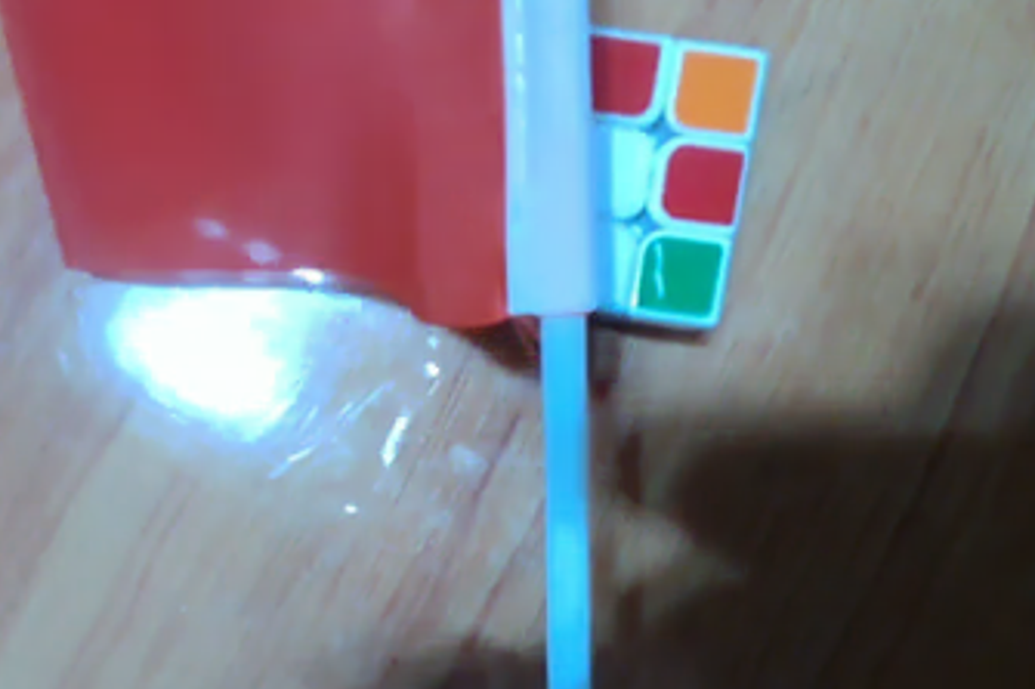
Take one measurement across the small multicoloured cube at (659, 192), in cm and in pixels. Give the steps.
Physical size ≈ 5.5 cm
Edge pixels: (640, 319), (682, 41)
Apparent size = √((682 - 640)² + (319 - 41)²) = 281 px
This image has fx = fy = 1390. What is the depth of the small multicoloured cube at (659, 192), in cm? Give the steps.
Depth = focal length · physical size / apparent size = 1390 · 5.5 / 281 = 27.2 cm
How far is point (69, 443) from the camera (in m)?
0.347
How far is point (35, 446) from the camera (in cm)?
34.7
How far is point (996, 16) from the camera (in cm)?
32.5
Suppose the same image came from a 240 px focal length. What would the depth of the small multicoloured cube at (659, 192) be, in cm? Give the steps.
Depth = focal length · physical size / apparent size = 240 · 5.5 / 281 = 4.7 cm
